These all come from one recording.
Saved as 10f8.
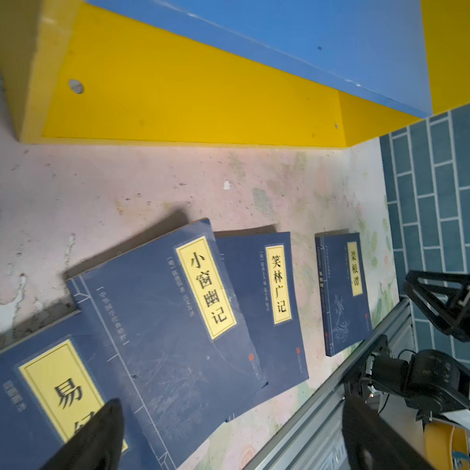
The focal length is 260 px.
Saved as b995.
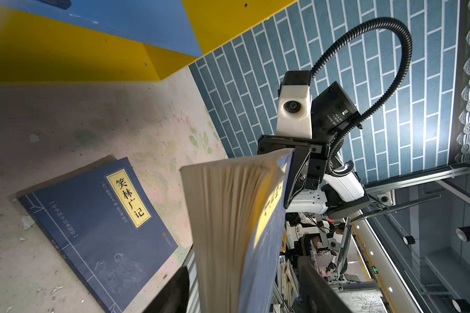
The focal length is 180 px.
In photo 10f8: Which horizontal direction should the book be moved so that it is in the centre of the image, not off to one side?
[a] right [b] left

b

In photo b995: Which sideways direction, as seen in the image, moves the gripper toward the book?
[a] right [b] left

b

